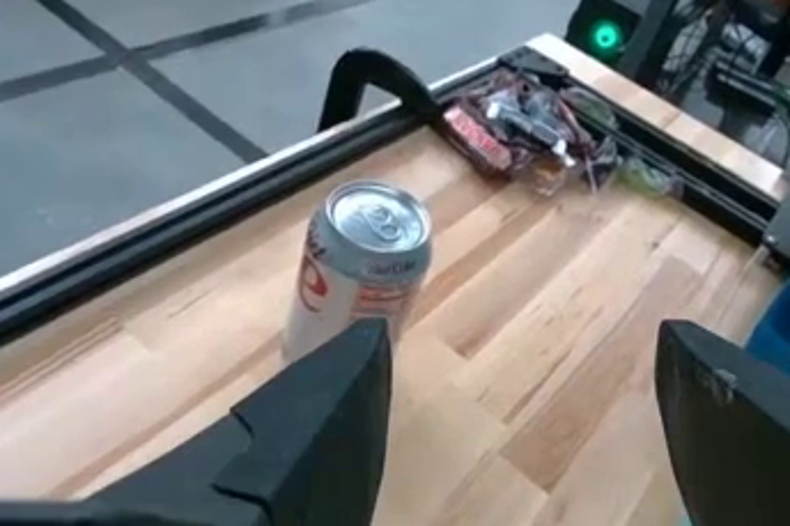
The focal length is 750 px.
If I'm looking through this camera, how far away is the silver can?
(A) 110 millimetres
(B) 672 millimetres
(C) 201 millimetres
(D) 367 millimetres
D
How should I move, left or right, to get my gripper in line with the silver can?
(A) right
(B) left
B
